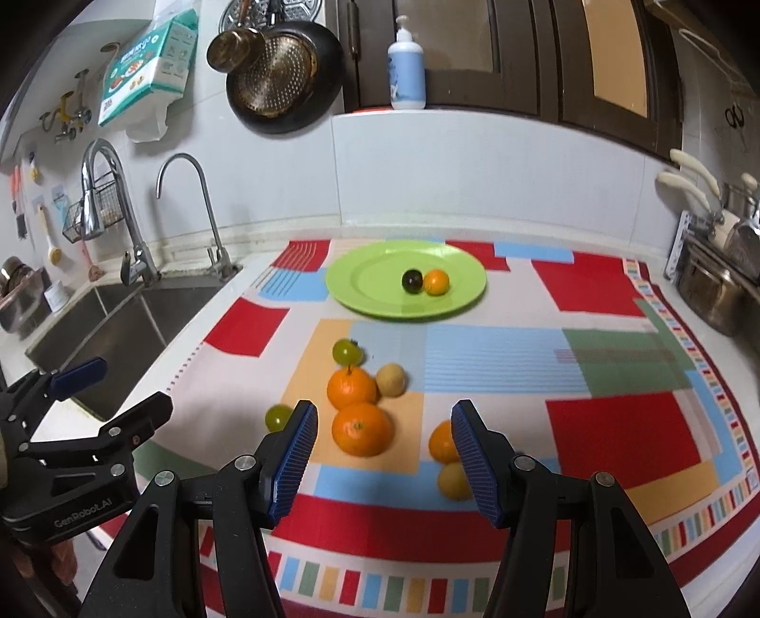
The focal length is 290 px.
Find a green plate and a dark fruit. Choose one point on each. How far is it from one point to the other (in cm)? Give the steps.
Green plate: at (371, 281), depth ≈ 40.4 cm
Dark fruit: at (411, 281), depth ≈ 35.7 cm
Difference across the image ≈ 5.2 cm
Depth difference = 40.4 − 35.7 = 4.7 cm
Distance = √(difference across the image² + depth difference²) = √(5.2² + 4.7²) = 7.0 cm
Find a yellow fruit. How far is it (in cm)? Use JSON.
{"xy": [454, 480], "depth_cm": 16.2}
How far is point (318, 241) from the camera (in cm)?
51.4
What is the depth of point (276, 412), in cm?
20.9
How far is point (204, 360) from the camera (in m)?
0.283
